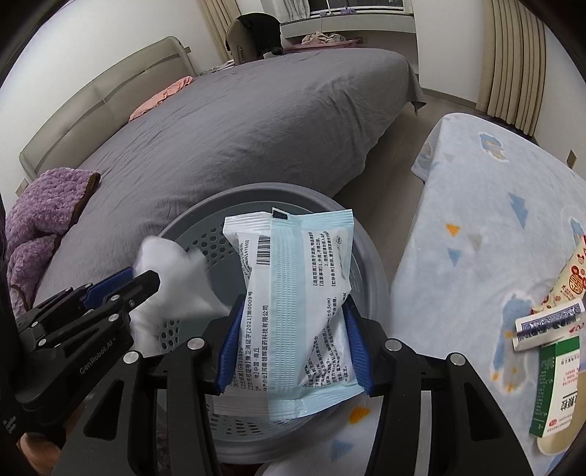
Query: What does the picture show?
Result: A black gripper holds a white and pale blue packet over a round dark grey container, with a grey bed behind and a patterned white surface with small items on the right.
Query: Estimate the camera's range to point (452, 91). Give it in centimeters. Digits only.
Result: 113.4
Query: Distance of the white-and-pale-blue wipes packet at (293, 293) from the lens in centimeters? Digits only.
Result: 9.9
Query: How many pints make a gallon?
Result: There are eight pints in a gallon.
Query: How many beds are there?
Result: Just one.
